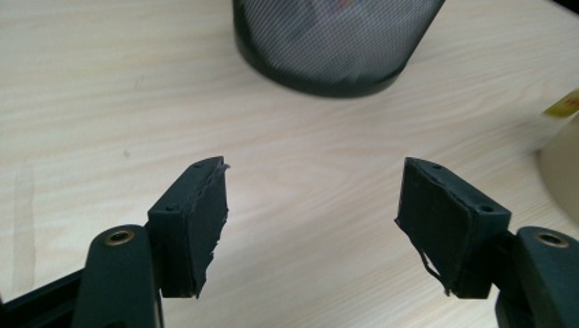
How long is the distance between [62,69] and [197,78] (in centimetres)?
11.3

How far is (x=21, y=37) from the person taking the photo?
27.0 centimetres

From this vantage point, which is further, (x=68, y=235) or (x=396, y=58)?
(x=396, y=58)

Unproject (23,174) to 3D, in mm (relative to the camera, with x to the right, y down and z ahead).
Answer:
(-173, 6, 191)

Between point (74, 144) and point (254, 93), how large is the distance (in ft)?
0.481

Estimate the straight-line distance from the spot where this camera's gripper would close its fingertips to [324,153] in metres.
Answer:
0.134

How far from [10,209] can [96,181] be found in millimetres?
46

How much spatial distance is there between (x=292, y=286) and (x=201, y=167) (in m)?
0.116

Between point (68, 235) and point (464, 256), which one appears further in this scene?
point (68, 235)

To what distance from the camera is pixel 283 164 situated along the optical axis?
0.231 metres

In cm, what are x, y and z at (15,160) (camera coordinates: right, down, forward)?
(-18.2, -0.2, 19.6)

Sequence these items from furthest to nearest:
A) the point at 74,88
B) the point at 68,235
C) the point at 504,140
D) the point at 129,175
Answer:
the point at 504,140, the point at 74,88, the point at 129,175, the point at 68,235

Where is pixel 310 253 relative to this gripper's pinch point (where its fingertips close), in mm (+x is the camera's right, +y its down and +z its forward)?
(4, 50, 78)

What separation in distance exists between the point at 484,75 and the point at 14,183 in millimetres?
473

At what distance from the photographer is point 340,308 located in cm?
17.4

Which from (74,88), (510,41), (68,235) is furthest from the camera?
(510,41)

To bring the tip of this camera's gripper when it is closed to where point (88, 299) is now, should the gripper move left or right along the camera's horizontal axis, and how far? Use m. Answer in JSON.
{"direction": "left", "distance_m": 0.043}

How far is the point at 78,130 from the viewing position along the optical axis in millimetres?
218

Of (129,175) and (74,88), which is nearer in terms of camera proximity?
(129,175)

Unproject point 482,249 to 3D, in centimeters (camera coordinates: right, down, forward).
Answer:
(4.6, 2.0, 7.0)

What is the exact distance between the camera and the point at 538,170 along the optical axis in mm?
277

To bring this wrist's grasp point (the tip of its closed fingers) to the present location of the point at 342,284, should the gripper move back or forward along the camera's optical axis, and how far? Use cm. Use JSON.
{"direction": "forward", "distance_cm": 6.9}

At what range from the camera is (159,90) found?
0.841ft

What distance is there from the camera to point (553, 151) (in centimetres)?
25.9

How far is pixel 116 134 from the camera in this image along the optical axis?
0.222 m

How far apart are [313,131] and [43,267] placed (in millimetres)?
202

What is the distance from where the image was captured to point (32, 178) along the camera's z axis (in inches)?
7.49
